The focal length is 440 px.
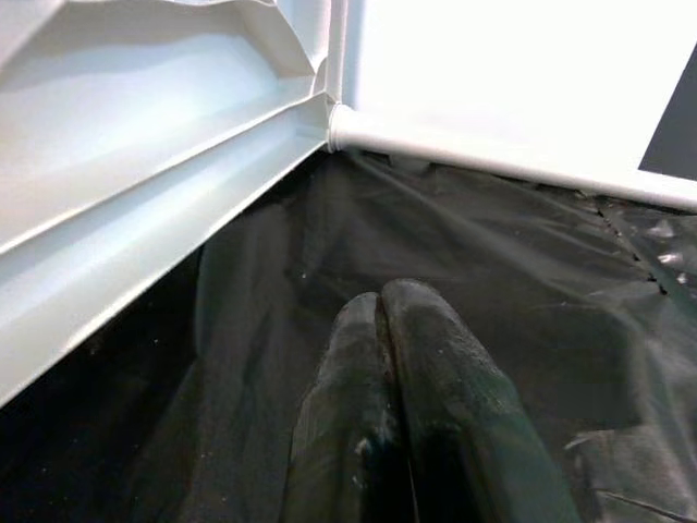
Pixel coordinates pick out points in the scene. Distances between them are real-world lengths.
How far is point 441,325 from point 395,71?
1.395 feet

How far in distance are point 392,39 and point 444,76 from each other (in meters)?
0.06

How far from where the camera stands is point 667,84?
419 millimetres

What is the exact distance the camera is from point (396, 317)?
0.246ft

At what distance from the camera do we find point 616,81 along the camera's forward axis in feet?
1.38

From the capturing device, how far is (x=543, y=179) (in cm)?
46.7

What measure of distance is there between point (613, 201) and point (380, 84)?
0.929 ft

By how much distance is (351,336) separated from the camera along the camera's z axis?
7.1 cm

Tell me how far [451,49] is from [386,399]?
438 mm

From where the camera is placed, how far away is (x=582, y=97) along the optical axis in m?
0.43

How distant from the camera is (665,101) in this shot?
16.77 inches

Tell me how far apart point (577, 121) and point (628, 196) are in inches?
4.12

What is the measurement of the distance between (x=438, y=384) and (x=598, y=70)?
1.535 feet

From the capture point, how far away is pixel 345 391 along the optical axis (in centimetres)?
6.1

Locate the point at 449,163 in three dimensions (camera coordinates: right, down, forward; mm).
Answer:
(107, -97, 470)

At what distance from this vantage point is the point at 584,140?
451mm

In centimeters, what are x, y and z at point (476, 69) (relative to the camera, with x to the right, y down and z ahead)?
(12.6, -18.3, 43.3)

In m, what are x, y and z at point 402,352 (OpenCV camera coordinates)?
(0.008, 0.015, 0.067)
